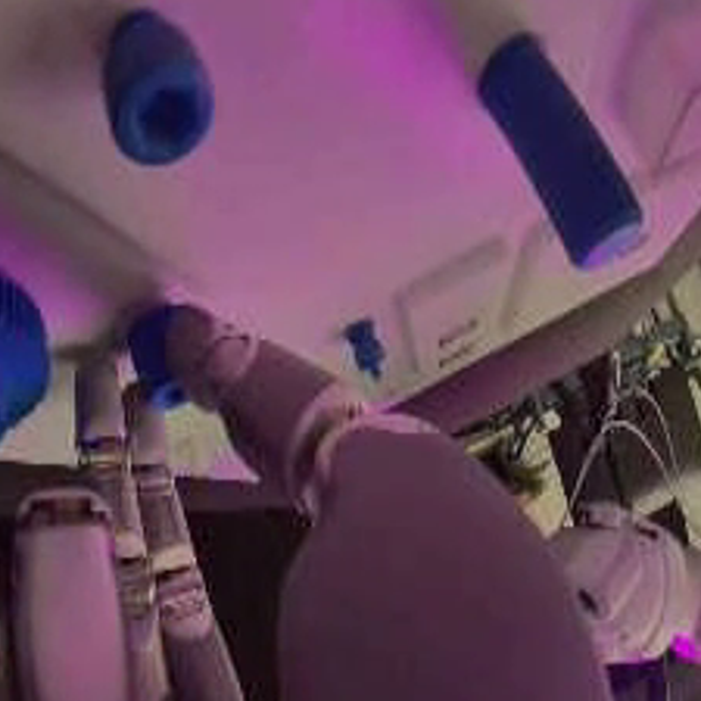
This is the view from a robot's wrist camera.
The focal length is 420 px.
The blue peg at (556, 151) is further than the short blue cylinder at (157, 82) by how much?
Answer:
Approximately 0.034 m.
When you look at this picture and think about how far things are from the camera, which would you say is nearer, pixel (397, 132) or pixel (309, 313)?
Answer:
Pixel (397, 132).
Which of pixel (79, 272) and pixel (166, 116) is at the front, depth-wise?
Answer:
Pixel (166, 116).
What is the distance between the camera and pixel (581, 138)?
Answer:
Approximately 0.074 m.
